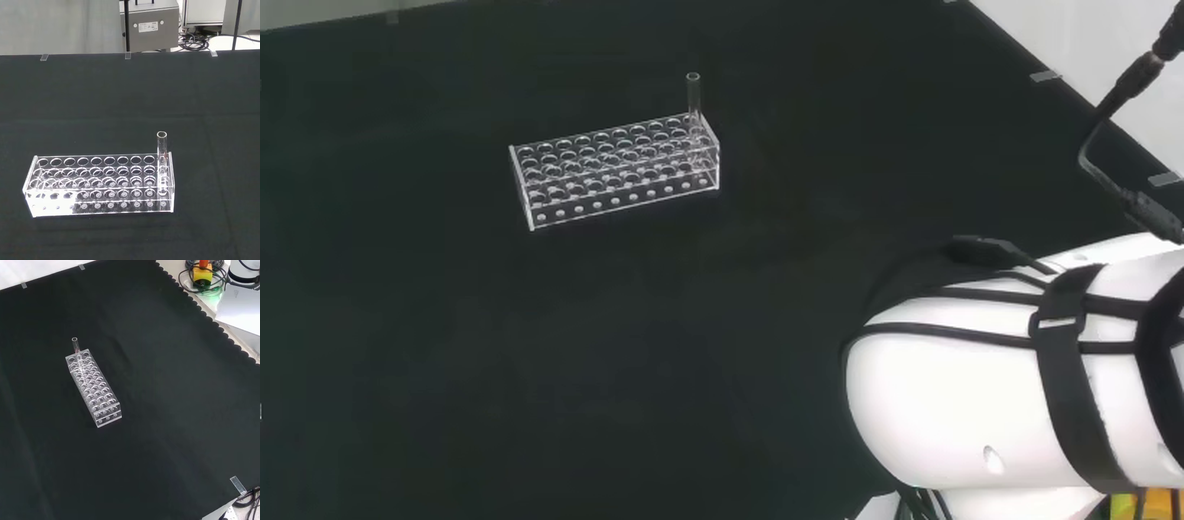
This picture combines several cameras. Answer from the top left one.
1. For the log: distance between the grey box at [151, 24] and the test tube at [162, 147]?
Approximately 137.8 cm
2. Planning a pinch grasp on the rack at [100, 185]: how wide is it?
Approximately 10.3 cm
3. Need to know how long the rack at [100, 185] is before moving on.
Approximately 25.3 cm
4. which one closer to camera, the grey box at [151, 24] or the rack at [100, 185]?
The rack
